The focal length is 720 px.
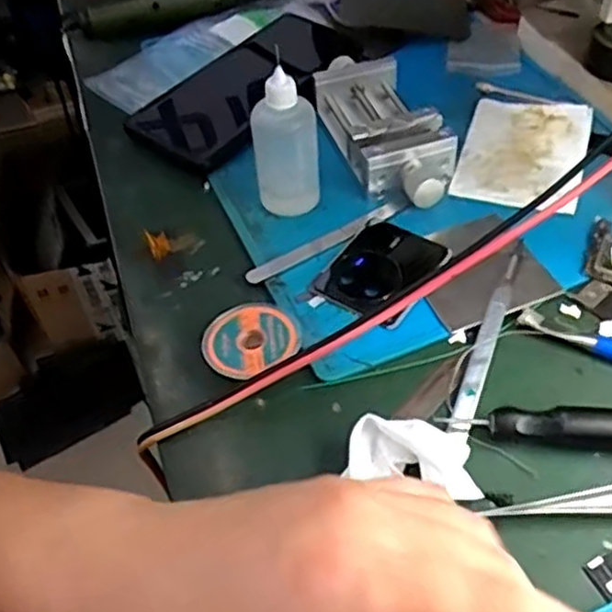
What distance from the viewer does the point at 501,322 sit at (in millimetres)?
347

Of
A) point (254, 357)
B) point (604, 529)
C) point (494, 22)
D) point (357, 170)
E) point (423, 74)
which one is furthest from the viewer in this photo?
point (494, 22)

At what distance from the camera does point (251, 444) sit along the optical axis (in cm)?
32.6

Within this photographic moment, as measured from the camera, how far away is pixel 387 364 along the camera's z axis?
1.121 feet

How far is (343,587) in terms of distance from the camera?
0.198 metres

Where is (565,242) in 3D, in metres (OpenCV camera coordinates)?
(0.139, -0.034, 0.380)

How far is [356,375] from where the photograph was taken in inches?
13.34

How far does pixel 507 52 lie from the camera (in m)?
0.498

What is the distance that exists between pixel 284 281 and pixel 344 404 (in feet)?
0.265

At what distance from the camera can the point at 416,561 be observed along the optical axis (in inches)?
8.10

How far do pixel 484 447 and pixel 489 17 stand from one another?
37.3 cm

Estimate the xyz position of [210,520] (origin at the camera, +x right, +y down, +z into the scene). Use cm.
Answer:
(-3.0, 6.8, 23.5)

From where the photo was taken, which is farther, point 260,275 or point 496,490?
point 260,275

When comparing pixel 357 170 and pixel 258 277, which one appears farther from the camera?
pixel 357 170

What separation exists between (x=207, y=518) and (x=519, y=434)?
139mm

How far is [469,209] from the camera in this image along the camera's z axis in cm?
40.6

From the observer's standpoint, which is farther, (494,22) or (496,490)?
(494,22)

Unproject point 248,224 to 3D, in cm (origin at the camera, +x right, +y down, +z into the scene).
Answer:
(-3.2, -4.6, 40.8)

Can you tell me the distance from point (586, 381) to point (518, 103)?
21.9cm

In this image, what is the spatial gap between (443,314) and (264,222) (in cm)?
12.1

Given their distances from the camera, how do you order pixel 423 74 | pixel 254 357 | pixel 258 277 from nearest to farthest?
1. pixel 254 357
2. pixel 258 277
3. pixel 423 74

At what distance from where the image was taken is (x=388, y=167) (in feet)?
1.311

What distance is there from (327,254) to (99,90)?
0.705 ft
